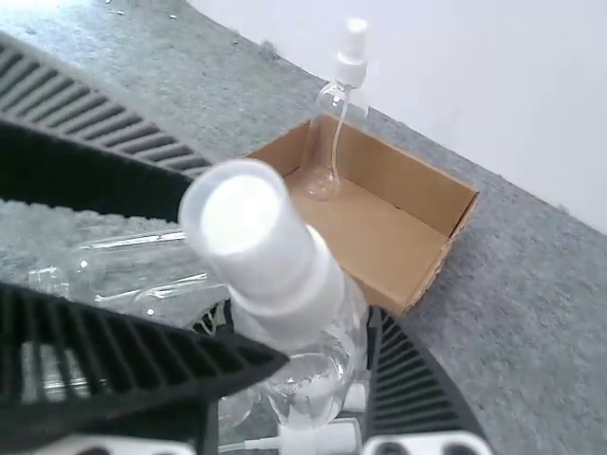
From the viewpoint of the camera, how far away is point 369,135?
1.238 feet

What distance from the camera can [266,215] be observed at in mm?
65

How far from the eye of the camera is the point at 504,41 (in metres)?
0.421

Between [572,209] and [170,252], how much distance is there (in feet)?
1.335

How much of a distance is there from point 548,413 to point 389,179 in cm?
21.4

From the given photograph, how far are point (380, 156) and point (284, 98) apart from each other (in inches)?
7.38

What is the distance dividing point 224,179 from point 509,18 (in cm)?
44.1

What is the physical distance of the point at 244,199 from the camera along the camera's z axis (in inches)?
2.59

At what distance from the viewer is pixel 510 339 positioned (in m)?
0.316

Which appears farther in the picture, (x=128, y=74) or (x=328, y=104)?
(x=128, y=74)

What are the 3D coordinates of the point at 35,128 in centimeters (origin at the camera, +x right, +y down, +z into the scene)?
(-5.3, -1.9, 8.2)

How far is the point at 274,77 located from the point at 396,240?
11.77 inches

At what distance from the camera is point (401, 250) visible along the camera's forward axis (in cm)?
35.7

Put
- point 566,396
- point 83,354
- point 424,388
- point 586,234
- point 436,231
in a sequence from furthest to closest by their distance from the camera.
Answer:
point 586,234 > point 436,231 > point 566,396 > point 424,388 > point 83,354

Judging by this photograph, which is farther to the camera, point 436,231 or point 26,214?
point 436,231

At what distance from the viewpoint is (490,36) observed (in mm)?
426

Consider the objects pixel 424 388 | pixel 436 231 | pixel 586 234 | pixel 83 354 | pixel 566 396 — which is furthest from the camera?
pixel 586 234

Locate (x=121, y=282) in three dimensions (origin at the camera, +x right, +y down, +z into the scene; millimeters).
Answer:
(-125, 36, 281)

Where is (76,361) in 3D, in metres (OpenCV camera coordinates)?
(-0.037, 0.021, 0.068)

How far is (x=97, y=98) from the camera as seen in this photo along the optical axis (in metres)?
0.093

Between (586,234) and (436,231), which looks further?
(586,234)

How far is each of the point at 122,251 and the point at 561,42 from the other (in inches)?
16.41

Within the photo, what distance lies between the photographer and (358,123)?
33.6 cm
